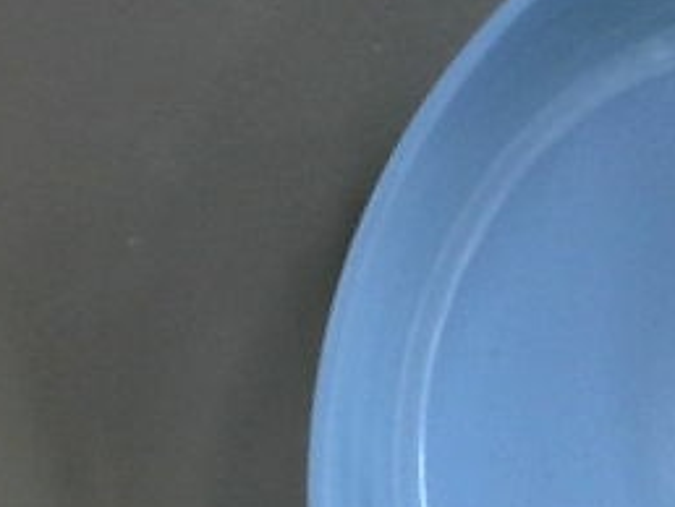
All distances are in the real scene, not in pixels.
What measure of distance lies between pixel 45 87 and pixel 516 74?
0.249 feet

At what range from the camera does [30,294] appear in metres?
0.19

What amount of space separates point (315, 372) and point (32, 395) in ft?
0.16

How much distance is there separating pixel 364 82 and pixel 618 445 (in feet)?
0.25

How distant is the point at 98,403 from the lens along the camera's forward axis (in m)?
0.20

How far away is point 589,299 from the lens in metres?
0.21

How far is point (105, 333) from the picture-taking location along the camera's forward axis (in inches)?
7.75

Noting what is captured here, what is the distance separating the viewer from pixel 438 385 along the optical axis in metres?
0.21

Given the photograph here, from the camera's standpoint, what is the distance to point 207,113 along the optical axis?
0.20 m

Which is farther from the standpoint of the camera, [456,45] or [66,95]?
[456,45]

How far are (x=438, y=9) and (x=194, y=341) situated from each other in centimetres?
7.1

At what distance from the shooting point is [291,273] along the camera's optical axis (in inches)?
8.17

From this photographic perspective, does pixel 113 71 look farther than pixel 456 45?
No

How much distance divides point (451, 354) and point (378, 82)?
0.05m

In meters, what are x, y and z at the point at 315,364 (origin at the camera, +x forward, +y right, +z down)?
(0.209, -0.004, 0.019)

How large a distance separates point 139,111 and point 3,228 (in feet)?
0.10

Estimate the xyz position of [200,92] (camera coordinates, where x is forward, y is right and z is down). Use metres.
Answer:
(0.202, -0.023, -0.026)

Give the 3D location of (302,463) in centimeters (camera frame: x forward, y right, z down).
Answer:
(20.8, -0.6, 3.6)

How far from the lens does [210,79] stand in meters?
0.20

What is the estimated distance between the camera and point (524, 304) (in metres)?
0.21
